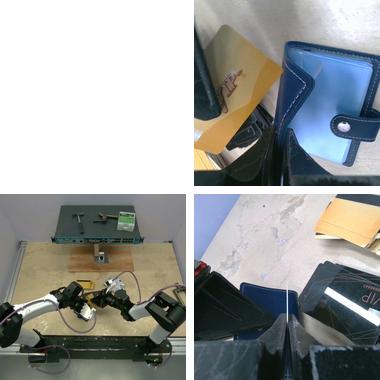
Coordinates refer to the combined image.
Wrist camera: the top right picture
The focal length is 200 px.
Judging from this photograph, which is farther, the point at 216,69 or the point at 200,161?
the point at 200,161

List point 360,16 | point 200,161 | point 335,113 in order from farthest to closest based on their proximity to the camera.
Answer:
point 200,161, point 335,113, point 360,16

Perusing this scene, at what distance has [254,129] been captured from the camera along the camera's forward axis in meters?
0.19

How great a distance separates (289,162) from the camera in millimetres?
82

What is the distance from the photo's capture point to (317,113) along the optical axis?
0.576 ft

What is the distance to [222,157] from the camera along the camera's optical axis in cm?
25.2

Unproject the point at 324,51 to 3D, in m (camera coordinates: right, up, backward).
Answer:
(0.031, 0.034, -0.163)

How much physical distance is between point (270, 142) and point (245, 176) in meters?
0.04

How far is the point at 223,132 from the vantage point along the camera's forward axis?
0.483ft

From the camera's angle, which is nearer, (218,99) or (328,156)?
(218,99)

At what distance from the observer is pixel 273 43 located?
0.18 meters

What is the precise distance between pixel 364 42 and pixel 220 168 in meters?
0.20

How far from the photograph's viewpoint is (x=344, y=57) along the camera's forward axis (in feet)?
0.52

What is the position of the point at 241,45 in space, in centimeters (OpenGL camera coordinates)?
(-2.8, 3.0, -12.5)

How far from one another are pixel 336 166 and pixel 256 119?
0.09 m

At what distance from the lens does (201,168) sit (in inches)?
9.44

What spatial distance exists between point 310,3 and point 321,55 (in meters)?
0.04

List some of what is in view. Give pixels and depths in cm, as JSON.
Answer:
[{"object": "navy card holder", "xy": [293, 85], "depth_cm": 12.1}, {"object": "gold credit card", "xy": [240, 83], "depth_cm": 13.7}]
